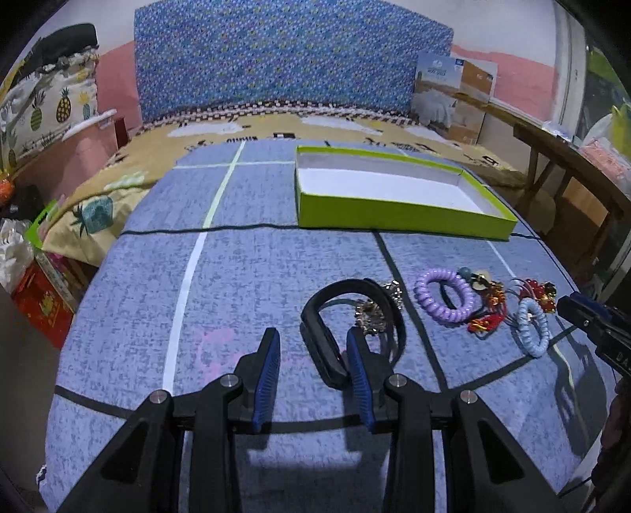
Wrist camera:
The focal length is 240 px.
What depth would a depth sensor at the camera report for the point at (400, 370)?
12.5 cm
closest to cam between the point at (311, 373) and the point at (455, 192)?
the point at (311, 373)
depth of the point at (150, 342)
12.3 cm
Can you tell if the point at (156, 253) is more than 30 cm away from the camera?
no
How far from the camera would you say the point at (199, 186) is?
26.4 cm
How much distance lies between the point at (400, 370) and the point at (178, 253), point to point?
18.4 cm
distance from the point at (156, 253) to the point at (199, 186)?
12.5 cm
